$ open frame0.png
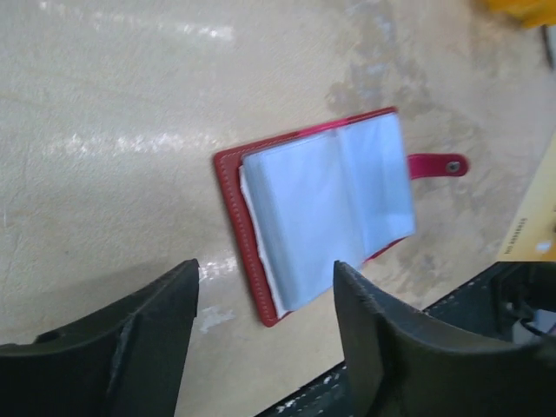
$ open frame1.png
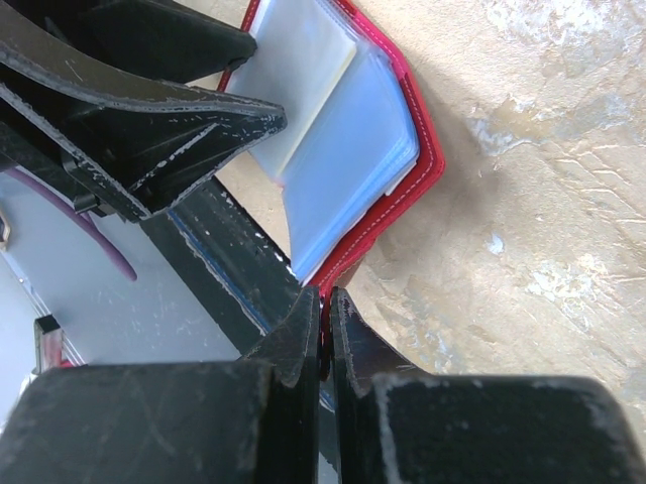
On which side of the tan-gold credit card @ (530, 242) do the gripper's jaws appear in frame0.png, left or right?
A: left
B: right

A

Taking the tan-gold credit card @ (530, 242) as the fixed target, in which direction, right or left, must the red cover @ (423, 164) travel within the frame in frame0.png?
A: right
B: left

A

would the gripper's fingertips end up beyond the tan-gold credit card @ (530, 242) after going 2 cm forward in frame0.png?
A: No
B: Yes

A

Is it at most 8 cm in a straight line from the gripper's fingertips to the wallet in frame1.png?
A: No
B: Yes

B

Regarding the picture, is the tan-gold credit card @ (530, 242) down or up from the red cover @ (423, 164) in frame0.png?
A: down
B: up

A

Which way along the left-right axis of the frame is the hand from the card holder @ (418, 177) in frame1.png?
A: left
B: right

A

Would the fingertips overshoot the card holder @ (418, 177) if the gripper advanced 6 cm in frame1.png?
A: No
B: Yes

B

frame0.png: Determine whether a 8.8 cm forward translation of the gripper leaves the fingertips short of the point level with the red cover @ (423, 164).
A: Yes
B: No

A

